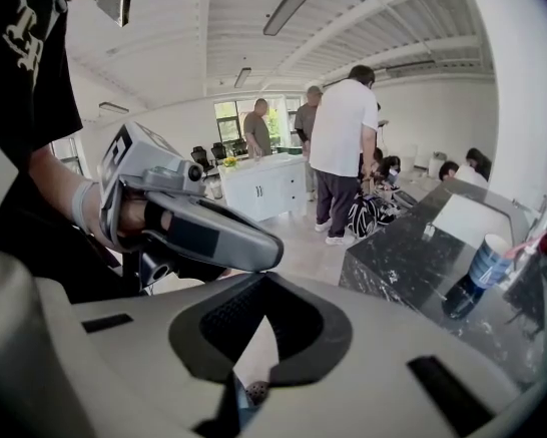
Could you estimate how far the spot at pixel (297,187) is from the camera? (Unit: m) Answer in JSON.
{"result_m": 1.84}
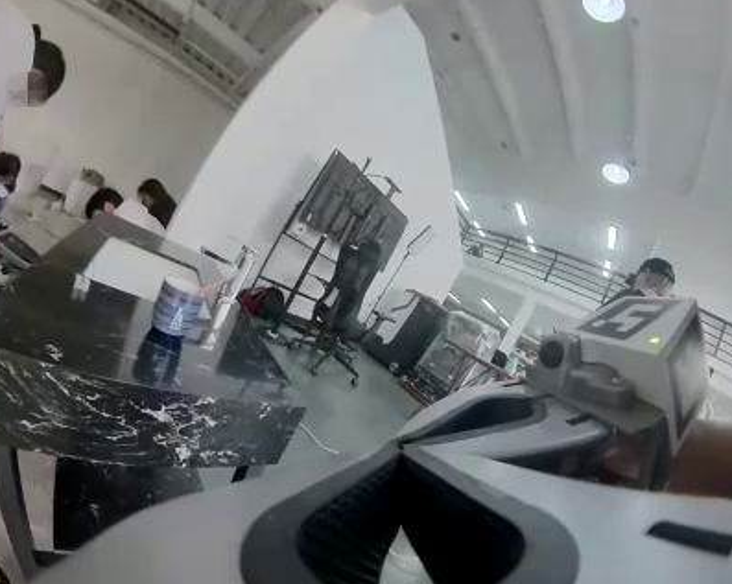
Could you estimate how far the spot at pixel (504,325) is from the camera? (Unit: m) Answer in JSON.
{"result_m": 5.80}
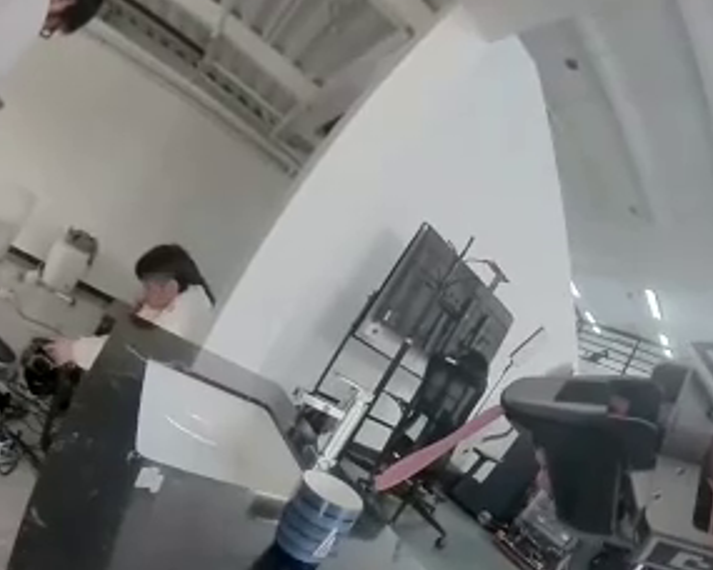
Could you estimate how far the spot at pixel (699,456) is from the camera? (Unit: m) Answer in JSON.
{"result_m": 0.14}
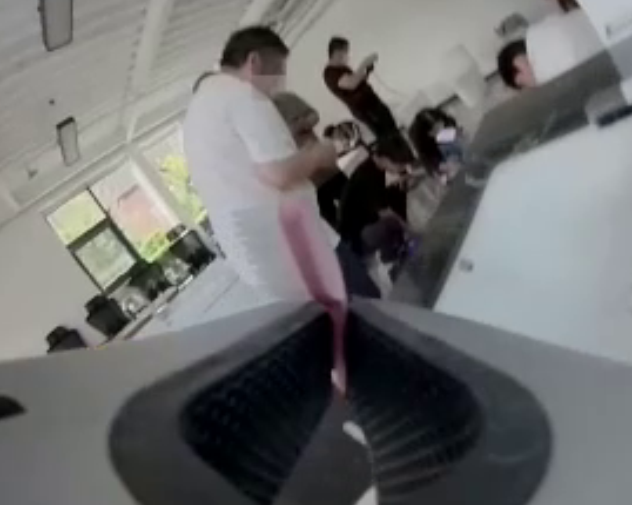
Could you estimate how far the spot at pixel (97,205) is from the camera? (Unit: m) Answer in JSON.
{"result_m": 4.87}
